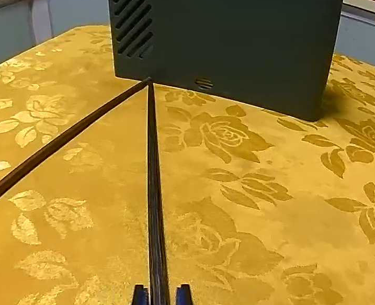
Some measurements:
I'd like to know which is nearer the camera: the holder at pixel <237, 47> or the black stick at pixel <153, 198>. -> The black stick.
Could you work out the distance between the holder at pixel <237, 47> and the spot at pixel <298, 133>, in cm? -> Approx. 8.6 centimetres.
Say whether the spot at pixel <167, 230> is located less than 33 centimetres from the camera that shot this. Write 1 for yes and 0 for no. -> 1
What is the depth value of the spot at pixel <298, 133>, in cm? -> Approx. 24.7 centimetres.
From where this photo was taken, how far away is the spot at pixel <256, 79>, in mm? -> Approx. 269 millimetres.
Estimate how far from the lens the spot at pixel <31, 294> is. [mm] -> Approx. 119 millimetres.
